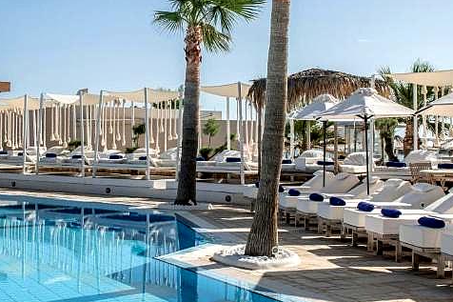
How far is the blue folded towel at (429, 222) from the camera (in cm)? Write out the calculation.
Edges: (417, 219), (445, 225)
Physical span: about 31.9 cm
Apparent span = sqrt((445 - 417)^2 + (225 - 219)^2) = 29 px
Focal length: about 700 px
Depth = focal length * physical span / apparent span = 700 * 31.9 / 29 = 770.0 cm
